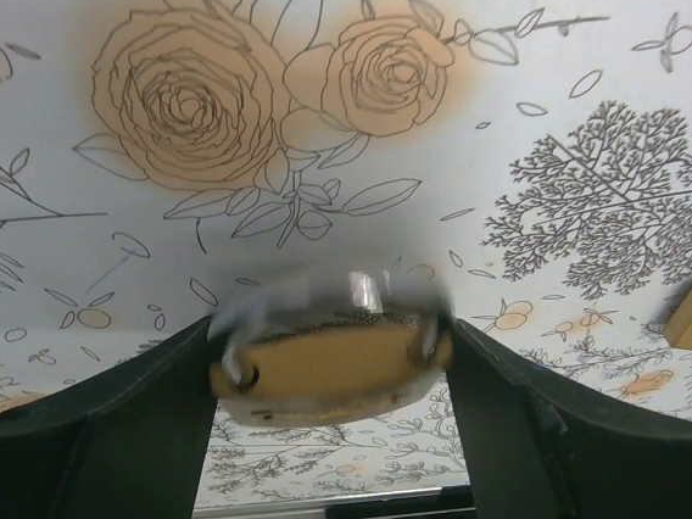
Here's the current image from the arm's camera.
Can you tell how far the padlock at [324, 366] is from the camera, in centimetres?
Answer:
13.4 centimetres
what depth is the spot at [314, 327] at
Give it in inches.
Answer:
5.2 inches
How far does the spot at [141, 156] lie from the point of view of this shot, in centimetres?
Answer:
10.7 centimetres
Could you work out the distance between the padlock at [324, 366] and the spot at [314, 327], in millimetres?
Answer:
12 millimetres
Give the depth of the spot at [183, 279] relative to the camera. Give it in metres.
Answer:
0.134 metres
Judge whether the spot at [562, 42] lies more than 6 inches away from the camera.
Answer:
no
